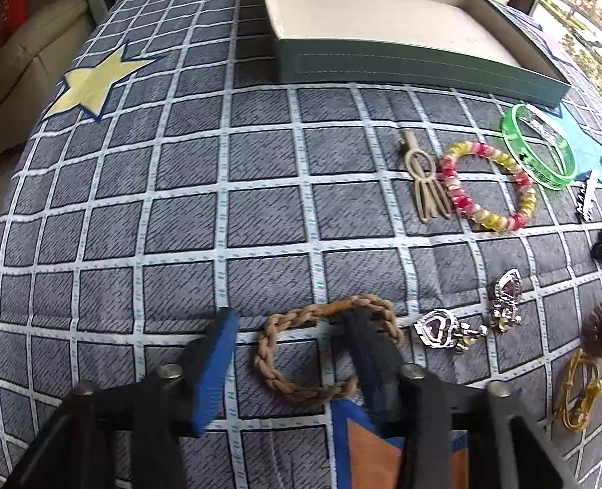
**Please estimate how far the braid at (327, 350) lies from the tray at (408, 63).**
18.5 cm

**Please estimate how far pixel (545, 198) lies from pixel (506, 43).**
23.2 cm

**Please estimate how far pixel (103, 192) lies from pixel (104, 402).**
13.0 cm

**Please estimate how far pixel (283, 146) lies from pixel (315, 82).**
6.5 cm

